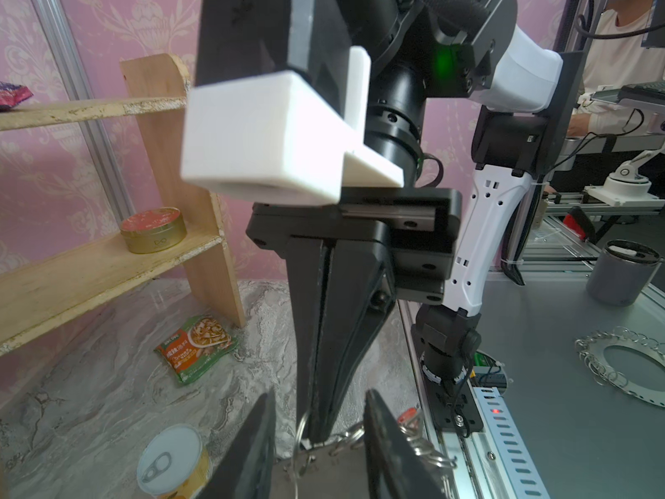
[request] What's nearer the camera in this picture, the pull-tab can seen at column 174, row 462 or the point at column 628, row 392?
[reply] the pull-tab can seen at column 174, row 462
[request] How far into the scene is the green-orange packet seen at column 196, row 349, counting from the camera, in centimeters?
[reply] about 53.9 centimeters
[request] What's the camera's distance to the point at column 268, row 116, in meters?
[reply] about 0.054 meters
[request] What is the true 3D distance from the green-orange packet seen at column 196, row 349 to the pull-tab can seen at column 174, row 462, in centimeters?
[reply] about 22.0 centimeters
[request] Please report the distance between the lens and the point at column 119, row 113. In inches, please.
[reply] about 13.2 inches
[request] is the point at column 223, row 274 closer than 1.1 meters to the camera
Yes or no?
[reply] yes
